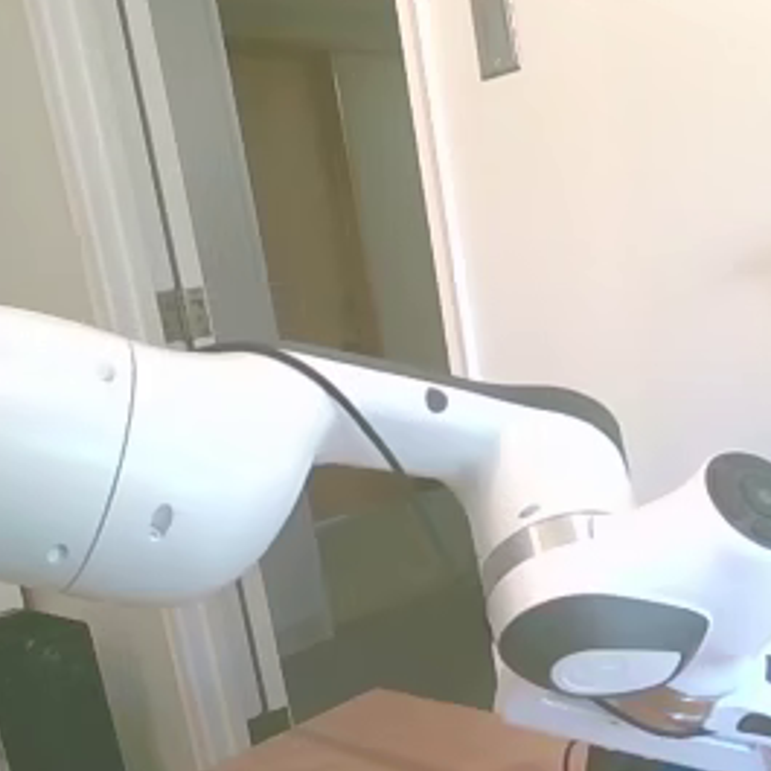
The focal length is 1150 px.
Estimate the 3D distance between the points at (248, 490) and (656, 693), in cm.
29.6
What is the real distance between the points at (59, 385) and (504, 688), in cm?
37.8
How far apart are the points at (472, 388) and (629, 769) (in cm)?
31.0
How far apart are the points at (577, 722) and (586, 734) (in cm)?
1.4
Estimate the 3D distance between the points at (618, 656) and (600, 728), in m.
0.178
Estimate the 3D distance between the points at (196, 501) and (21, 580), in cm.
7.4
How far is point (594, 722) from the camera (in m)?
0.748
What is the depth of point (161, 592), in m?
0.468
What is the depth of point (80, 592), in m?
0.459
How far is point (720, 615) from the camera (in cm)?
60.1
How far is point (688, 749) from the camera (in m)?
0.755
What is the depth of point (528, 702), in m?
0.741
